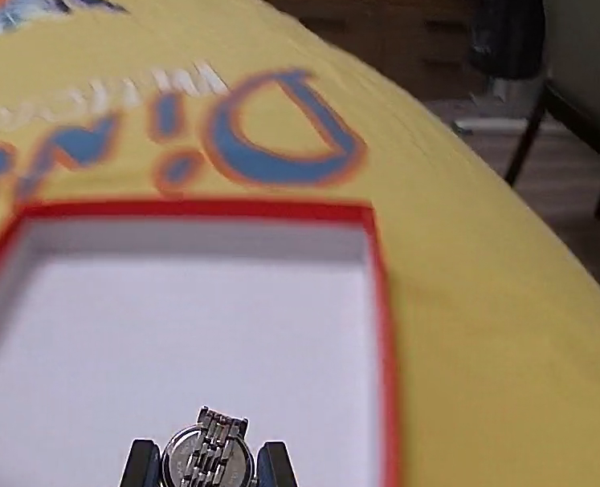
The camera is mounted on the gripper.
Query: How far from point (289, 177) is the silver watch @ (203, 480), in centimetres?
Result: 26.1 cm
Query: Can you tell me which is farther away, point (59, 228) or the silver watch @ (203, 480)?
Result: point (59, 228)
Query: Which sits closer to the camera, point (377, 390) or point (486, 151), in this frame?
Result: point (377, 390)
Query: Find the distance between point (289, 177) and the camera. [centimetres]
Result: 34.3 cm
Query: Which of point (91, 131) and point (464, 355) is at the greater distance from the camera?
Result: point (91, 131)
Query: How far does point (222, 313) lie from the point of view of this shot, in centimetres?
Result: 25.0 cm
Query: Report the point-to-point distance between point (91, 131) and point (486, 151). [centimetres]
Result: 138.9 cm
